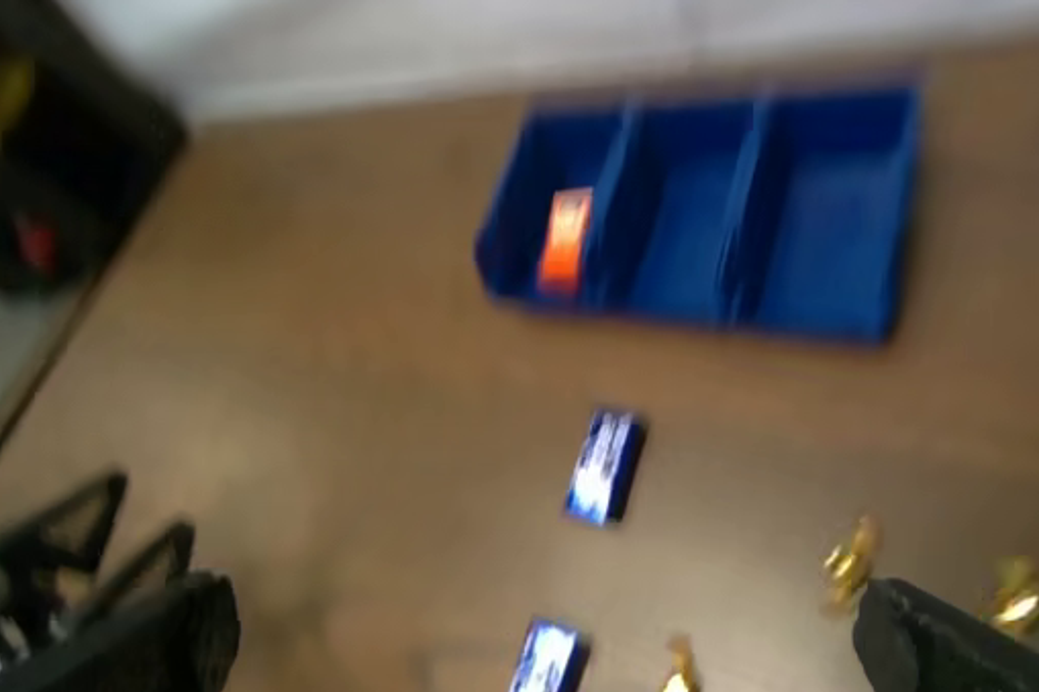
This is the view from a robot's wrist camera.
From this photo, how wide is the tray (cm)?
16.6
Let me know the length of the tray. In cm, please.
29.5
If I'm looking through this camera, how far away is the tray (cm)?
44.4
